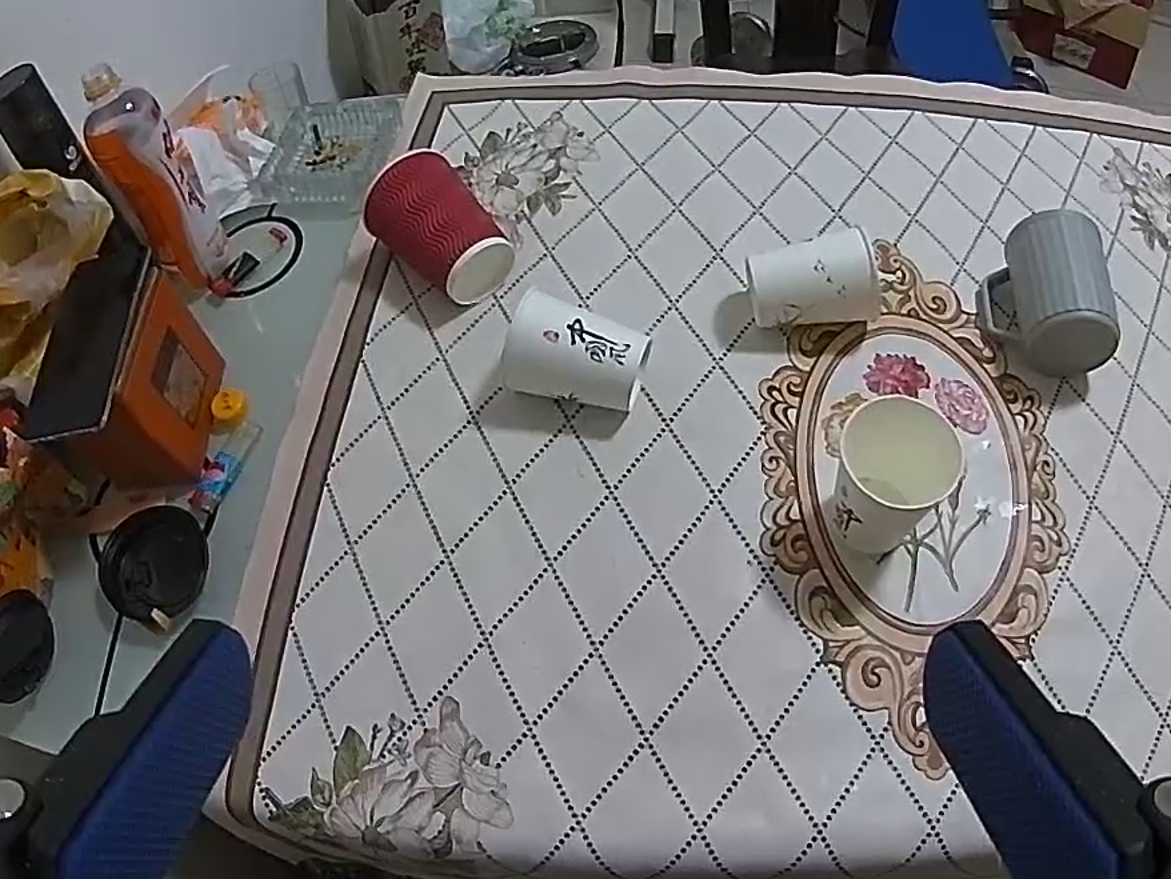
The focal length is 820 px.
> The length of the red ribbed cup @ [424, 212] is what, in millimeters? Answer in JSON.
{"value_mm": 129}
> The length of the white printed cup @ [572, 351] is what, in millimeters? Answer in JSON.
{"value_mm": 89}
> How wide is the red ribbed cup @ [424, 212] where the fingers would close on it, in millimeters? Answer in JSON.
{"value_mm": 72}
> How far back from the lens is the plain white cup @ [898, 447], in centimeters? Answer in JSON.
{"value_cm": 44.0}
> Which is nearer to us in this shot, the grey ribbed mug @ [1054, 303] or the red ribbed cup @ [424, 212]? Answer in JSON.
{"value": "grey ribbed mug"}
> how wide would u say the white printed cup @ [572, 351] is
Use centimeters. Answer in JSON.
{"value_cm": 6.0}
